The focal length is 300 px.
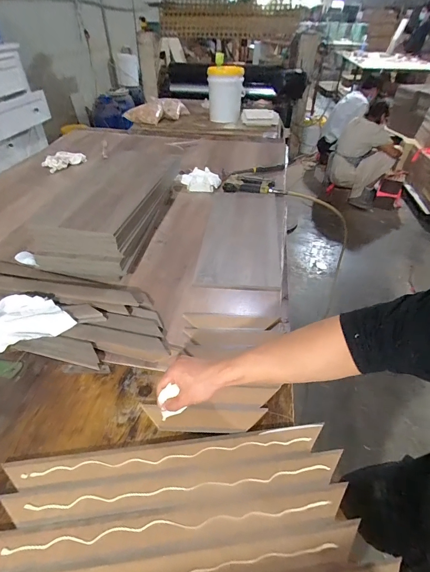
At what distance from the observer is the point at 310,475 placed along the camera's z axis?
0.469 metres

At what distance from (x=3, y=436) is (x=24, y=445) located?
4.7 cm

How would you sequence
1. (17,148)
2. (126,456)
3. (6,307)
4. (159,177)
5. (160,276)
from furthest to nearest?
(17,148) → (159,177) → (160,276) → (6,307) → (126,456)

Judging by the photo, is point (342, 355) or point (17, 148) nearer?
point (342, 355)

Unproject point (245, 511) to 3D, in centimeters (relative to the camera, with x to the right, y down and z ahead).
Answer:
(4.4, 32.5, 43.7)

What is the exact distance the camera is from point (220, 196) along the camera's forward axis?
119.5 centimetres

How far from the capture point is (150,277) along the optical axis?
829mm

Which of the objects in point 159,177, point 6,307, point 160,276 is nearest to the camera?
point 6,307

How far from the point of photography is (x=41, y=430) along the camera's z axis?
1.704ft

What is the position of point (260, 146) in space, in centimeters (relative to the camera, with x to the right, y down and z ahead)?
(24.4, -75.2, 163.0)

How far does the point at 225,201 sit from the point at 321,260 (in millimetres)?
1449

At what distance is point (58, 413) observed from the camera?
0.537 meters

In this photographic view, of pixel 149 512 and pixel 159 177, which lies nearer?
pixel 149 512

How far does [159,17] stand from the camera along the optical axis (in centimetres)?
221.5

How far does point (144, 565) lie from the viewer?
1.295ft

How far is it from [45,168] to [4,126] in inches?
40.14

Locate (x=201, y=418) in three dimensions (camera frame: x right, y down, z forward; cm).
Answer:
(-2.5, 23.5, 53.8)

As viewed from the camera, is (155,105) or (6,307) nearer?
(6,307)

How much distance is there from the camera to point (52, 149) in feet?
4.585

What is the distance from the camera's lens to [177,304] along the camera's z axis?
76.3cm

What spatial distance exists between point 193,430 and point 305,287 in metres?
1.835

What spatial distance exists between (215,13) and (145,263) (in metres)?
2.342

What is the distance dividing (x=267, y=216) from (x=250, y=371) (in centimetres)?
80.6
